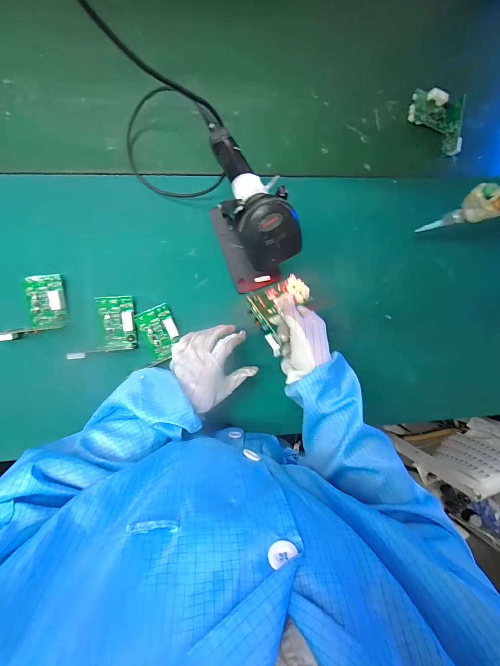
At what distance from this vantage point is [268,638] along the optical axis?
0.16 m

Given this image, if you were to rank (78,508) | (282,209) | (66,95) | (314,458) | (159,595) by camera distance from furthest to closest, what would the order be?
(66,95)
(314,458)
(282,209)
(78,508)
(159,595)

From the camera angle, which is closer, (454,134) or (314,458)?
(314,458)

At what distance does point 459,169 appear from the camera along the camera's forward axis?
22.74 inches

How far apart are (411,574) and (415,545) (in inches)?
0.77

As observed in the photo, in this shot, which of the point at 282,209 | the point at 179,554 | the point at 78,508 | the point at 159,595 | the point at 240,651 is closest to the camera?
the point at 240,651

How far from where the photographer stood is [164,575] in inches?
7.06

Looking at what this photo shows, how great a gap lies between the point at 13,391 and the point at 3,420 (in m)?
0.05

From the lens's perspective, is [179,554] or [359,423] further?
[359,423]

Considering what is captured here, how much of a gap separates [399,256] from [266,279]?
260 millimetres

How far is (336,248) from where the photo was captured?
0.55 metres

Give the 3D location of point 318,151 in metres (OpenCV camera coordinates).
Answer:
(0.123, -0.325, 0.550)

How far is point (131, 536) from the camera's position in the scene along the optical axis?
0.20 meters

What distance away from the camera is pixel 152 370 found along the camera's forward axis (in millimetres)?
417

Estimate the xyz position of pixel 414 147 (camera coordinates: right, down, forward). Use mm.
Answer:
(308, -348, 573)

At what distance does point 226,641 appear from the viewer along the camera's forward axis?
151 mm

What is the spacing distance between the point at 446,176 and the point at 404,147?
9.9 centimetres

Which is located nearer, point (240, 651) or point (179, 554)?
point (240, 651)

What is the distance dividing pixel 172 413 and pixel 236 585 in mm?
213

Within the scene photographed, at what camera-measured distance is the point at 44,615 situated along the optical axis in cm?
16.1

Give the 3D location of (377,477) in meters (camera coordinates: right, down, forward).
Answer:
(0.147, 0.167, 0.355)

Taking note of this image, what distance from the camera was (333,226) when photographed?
21.13 inches
